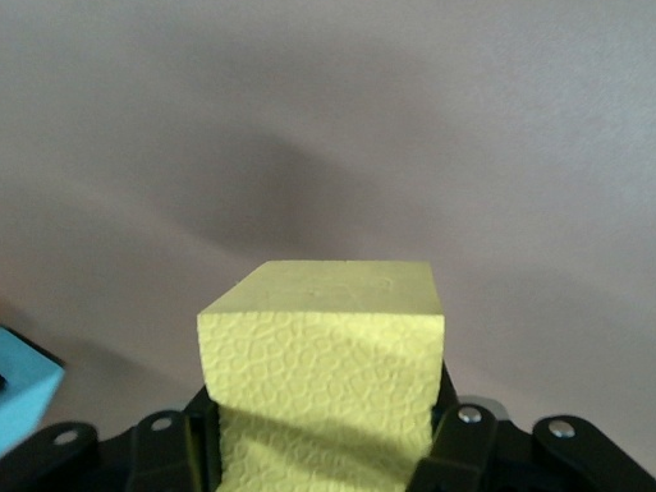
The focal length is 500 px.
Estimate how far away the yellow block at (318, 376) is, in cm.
12.6
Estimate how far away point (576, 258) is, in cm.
29.4
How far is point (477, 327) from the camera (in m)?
0.312
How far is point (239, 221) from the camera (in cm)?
32.0
